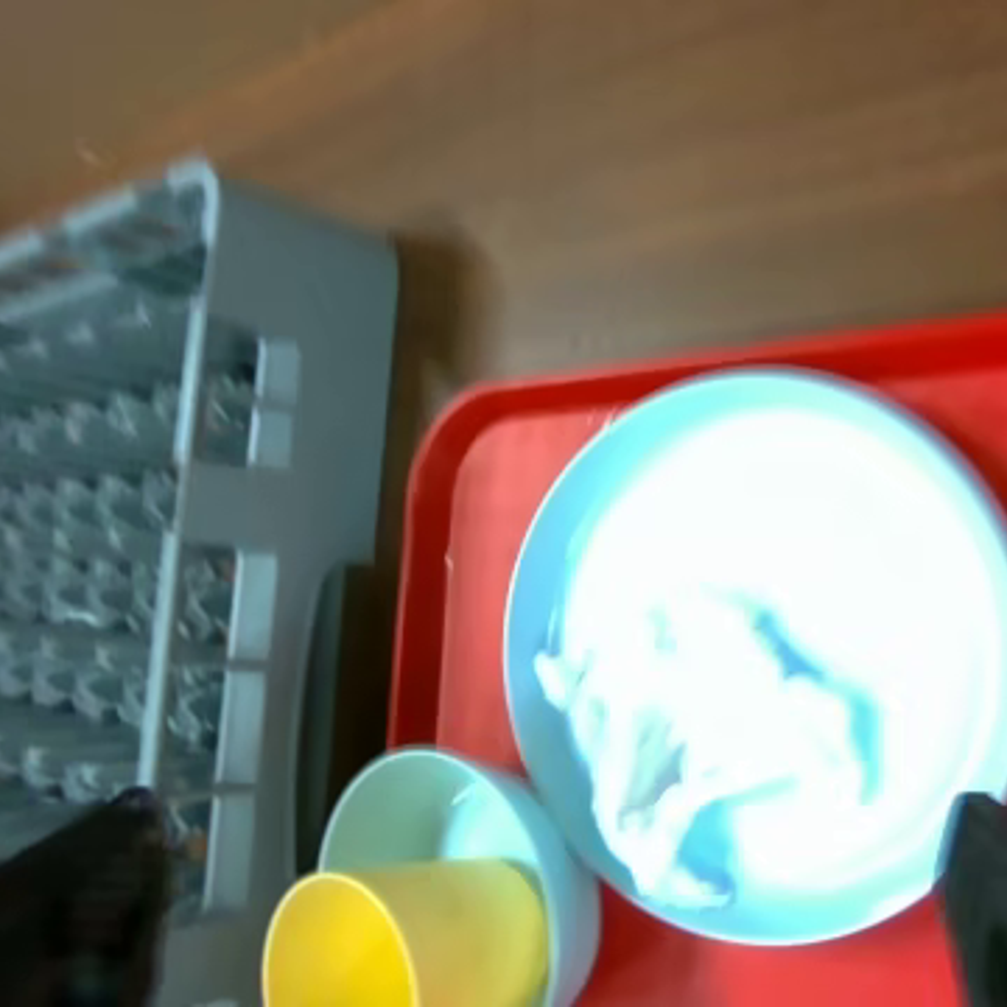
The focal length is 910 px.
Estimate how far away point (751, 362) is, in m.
0.321
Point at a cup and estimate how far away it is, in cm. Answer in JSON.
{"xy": [406, 935], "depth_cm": 28.1}
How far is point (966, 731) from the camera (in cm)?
26.3
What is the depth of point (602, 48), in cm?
39.5
